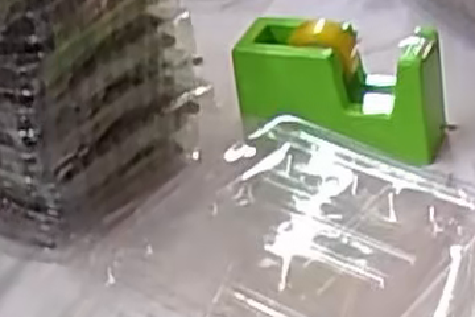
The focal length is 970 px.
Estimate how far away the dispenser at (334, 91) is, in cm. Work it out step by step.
Endpoints: (234, 81), (444, 98)
Actual span ≈ 14.2 cm
Span in the image = √((444 − 234)² + (98 − 81)²) = 211 px
Depth = focal length × actual span ÷ span in the image = 970 × 14.2 ÷ 211 = 65.3 cm
